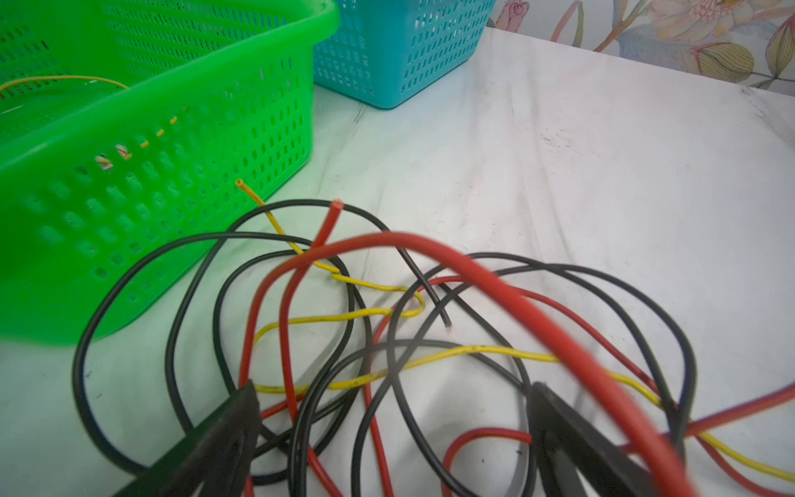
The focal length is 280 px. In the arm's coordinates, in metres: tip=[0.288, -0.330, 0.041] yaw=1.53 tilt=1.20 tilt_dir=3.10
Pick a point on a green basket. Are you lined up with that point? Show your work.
Green basket: pixel (122, 166)
Where the gripper would land if lowered straight down: (393, 422)
Error right in the image ~ -0.102 m
Error up in the image ~ 0.063 m
Image right, in the arm's axes = (cos(yaw), sin(yaw)) = (cos(1.53), sin(1.53)) = (0.041, 0.999)
Image up, in the arm's axes = (-sin(yaw), cos(yaw)) = (-0.999, 0.041)
Move = error right * image right + error up * image up = -0.102 * (0.041, 0.999) + 0.063 * (-0.999, 0.041) = (-0.067, -0.099) m
New position = tip + move = (0.288, -0.330) + (-0.067, -0.099) = (0.221, -0.429) m
Distance to move = sqrt((-0.067)**2 + (-0.099)**2) = 0.120 m
Lined up (within 0.02 m)? 0.120 >= 0.02, so no
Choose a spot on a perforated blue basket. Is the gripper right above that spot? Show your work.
Perforated blue basket: pixel (398, 44)
Where the gripper would land if lowered straight down: (393, 422)
Error right in the image ~ 0.004 m
Error up in the image ~ 0.242 m
Image right, in the arm's axes = (cos(yaw), sin(yaw)) = (cos(1.53), sin(1.53)) = (0.041, 0.999)
Image up, in the arm's axes = (-sin(yaw), cos(yaw)) = (-0.999, 0.041)
Move = error right * image right + error up * image up = 0.004 * (0.041, 0.999) + 0.242 * (-0.999, 0.041) = (-0.242, 0.014) m
New position = tip + move = (0.288, -0.330) + (-0.242, 0.014) = (0.046, -0.316) m
Distance to move = sqrt((-0.242)**2 + 0.014**2) = 0.242 m
Lined up (within 0.02 m)? 0.242 >= 0.02, so no
